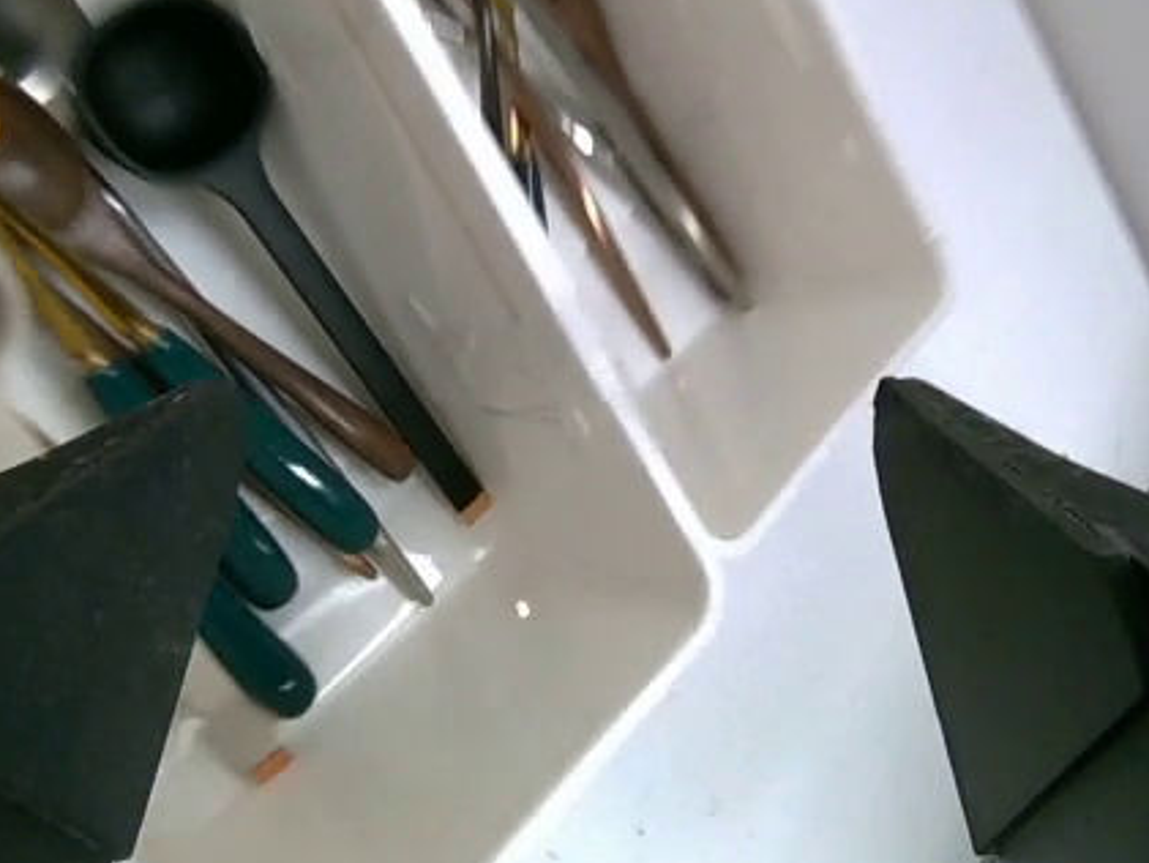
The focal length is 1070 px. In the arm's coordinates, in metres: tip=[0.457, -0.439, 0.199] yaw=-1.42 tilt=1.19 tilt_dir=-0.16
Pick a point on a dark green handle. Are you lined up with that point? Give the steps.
Dark green handle: pixel (266, 667)
Where the gripper would land if lowered straight down: (180, 447)
Offset right in the image: about 0.026 m
Offset up in the image: about -0.058 m
Image right, in the arm's axes = (cos(yaw), sin(yaw)) = (cos(-1.42), sin(-1.42)) = (0.150, -0.989)
Image up, in the arm's axes = (-sin(yaw), cos(yaw)) = (0.989, 0.150)
Move = offset right * image right + offset up * image up = 0.026 * (0.150, -0.989) + (-0.058) * (0.989, 0.150) = (-0.053, -0.034) m
New position = tip + move = (0.457, -0.439) + (-0.053, -0.034) = (0.404, -0.473) m
Length of the move = sqrt((-0.053)^2 + (-0.034)^2) = 0.063 m
Lined up (within 0.02 m)? 0.063 >= 0.02, so no
